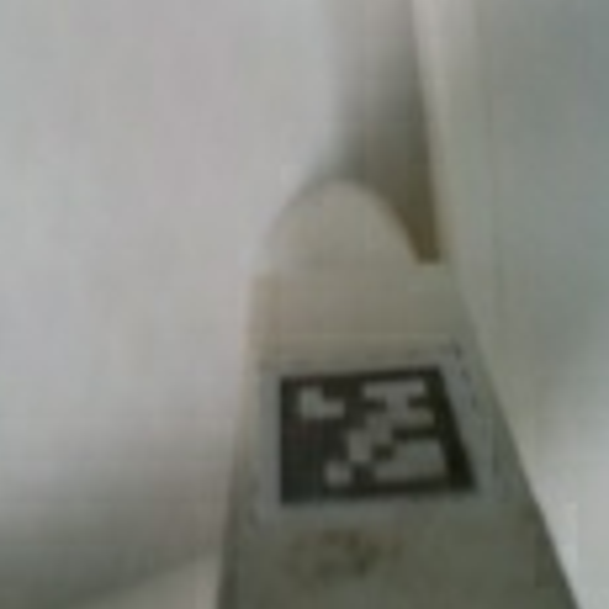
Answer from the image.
(1) does the spot at (x=119, y=495) sit closer to the lens than the spot at (x=585, y=156) does
Write 1 for yes and 0 for no.
Solution: 0
(2) Need depth of the spot at (x=399, y=240) from the camera. Tell me briefly.
Solution: 0.148 metres.
(3) Find the depth of the spot at (x=103, y=458). Tell me briefly.
Solution: That's 0.158 metres.
(4) Compute the depth of the spot at (x=198, y=309) in camera coordinates. Tell me briefly.
Solution: Looks like 0.154 metres.
(5) does the spot at (x=129, y=521) exceed 0.37 metres in distance from the camera
Write 1 for yes and 0 for no.
Solution: 0
